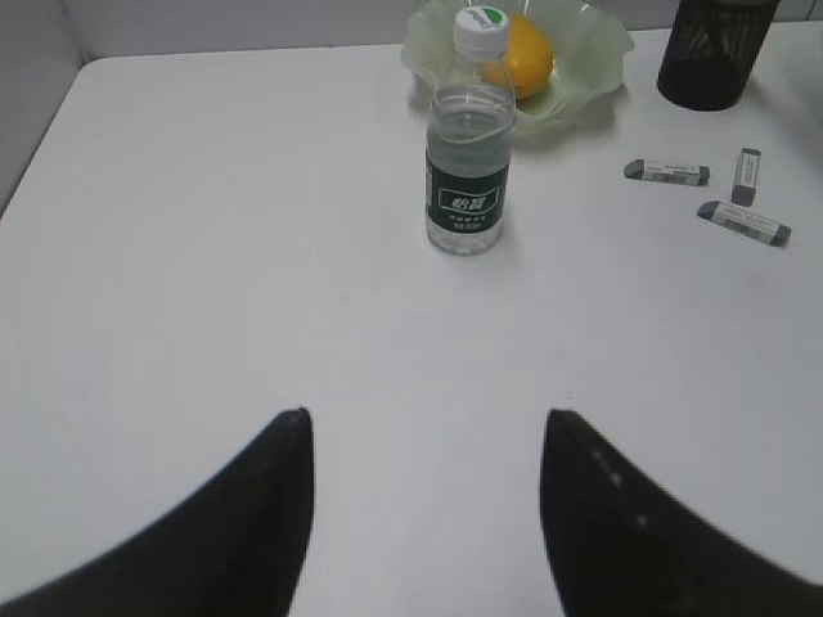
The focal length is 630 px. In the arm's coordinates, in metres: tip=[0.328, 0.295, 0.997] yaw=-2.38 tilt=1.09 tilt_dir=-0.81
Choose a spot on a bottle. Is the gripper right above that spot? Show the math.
Bottle: at (468, 166)
Going straight down, the gripper lands: below the image
Gap right in the image ≈ 0.032 m
Gap up in the image ≈ 0.282 m
Image right, in the arm's axes = (cos(yaw), sin(yaw)) = (cos(-2.38), sin(-2.38)) = (-0.724, -0.690)
Image up, in the arm's axes = (-sin(yaw), cos(yaw)) = (0.690, -0.724)
Move = gap right × image right + gap up × image up = 0.032 × (-0.724, -0.690) + 0.282 × (0.690, -0.724) = (0.171, -0.226) m
Target = tip + move = (0.328, 0.295) + (0.171, -0.226) = (0.499, 0.069) m
Distance to move = √(0.171² + (-0.226)²) = 0.283 m
Lined up (within 0.02 m)? 0.283 ≥ 0.02, so no
